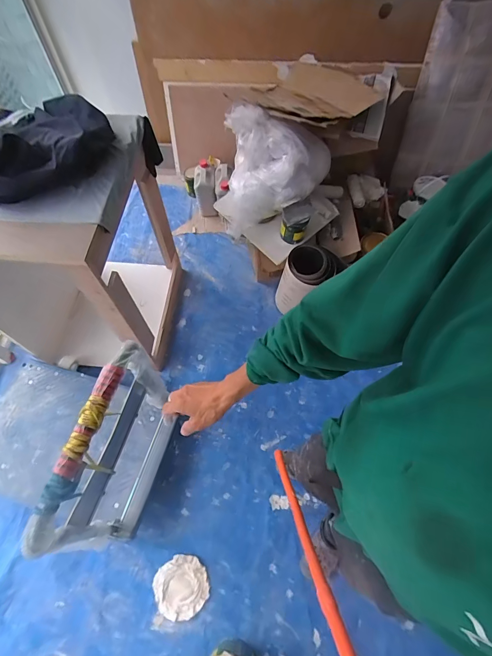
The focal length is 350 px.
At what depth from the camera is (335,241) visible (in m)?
1.61

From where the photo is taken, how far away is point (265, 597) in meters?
1.18

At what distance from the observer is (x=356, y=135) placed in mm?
1489

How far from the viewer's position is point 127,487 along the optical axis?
1.17 meters

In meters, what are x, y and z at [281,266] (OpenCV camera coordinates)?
(0.159, -0.276, 1.560)

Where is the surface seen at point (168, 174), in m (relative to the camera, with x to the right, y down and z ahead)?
(-0.459, -0.917, 2.072)

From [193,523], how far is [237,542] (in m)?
0.17

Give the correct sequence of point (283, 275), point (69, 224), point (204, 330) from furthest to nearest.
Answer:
point (204, 330) > point (283, 275) > point (69, 224)

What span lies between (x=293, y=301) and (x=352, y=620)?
44.65 inches

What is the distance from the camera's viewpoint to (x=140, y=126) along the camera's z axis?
107.6 cm

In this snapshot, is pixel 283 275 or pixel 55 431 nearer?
pixel 55 431

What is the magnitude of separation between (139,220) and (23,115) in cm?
88.3

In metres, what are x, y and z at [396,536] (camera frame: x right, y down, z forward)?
(0.160, 0.222, 0.371)

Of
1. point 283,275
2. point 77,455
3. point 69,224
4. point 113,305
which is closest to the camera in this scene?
point 77,455

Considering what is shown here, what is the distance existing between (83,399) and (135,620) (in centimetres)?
75.7

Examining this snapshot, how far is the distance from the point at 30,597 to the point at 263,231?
1.55m

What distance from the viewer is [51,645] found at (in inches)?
43.35

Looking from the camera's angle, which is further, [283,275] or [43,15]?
[43,15]

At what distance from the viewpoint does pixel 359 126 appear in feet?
4.77

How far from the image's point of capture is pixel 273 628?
1.13 metres

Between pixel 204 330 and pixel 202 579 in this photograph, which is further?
pixel 204 330

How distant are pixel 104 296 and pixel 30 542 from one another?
619 mm

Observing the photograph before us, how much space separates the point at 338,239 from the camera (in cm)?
160.2
